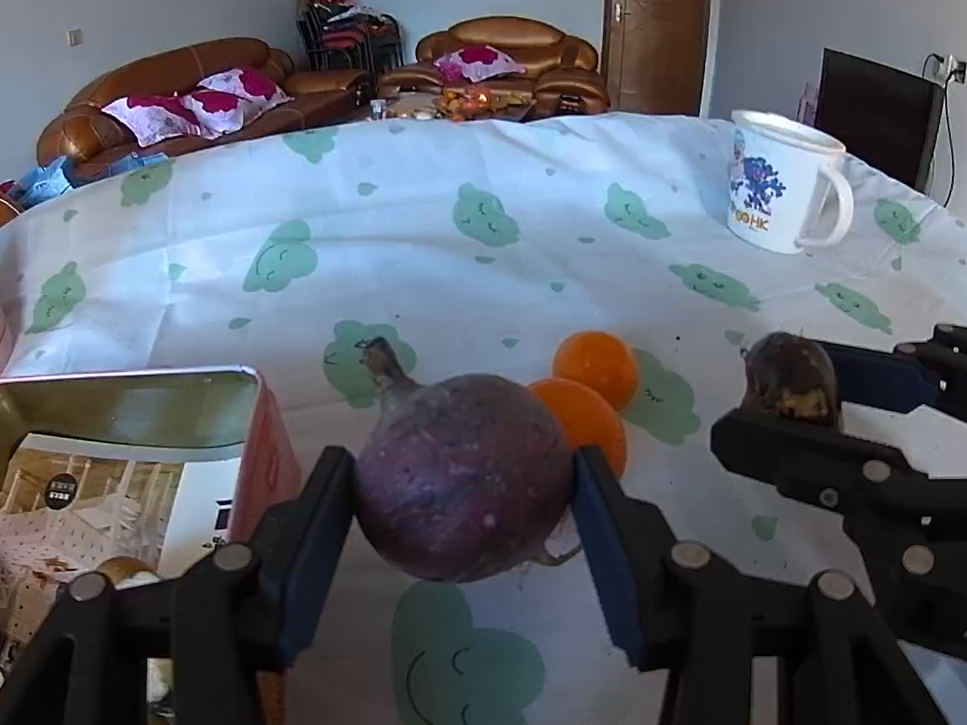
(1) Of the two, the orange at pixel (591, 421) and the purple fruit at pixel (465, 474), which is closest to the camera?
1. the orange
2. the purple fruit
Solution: 2.
